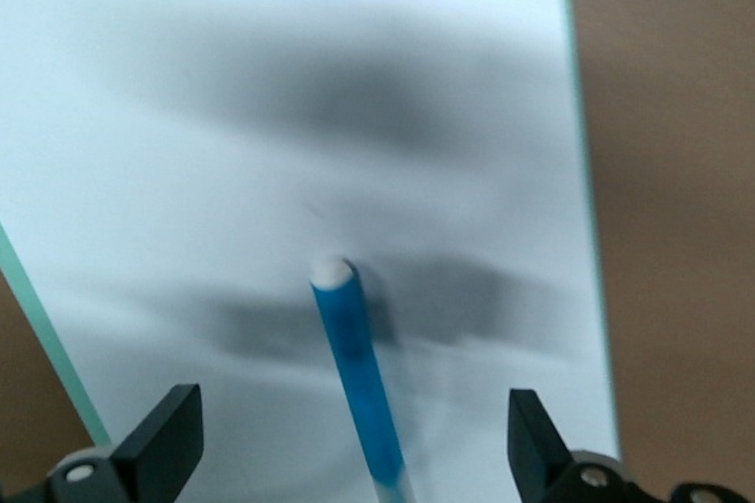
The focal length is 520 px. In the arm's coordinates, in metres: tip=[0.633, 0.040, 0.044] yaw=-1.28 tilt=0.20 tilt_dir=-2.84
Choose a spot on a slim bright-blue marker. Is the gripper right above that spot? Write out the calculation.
Slim bright-blue marker: pixel (335, 282)
Where the gripper would land: (364, 341)
Gap right in the picture ≈ -0.009 m
Gap up in the picture ≈ 0.025 m
Picture right, in the arm's axes = (cos(yaw), sin(yaw)) = (cos(-1.28), sin(-1.28)) = (0.287, -0.958)
Picture up, in the arm's axes = (-sin(yaw), cos(yaw)) = (0.958, 0.287)
Move = gap right × picture right + gap up × picture up = -0.009 × (0.287, -0.958) + 0.025 × (0.958, 0.287) = (0.021, 0.016) m
New position = tip + move = (0.633, 0.040) + (0.021, 0.016) = (0.654, 0.056) m
Distance to move = √(0.021² + 0.016²) = 0.026 m
Lined up (within 0.02 m)? 0.026 ≥ 0.02, so no
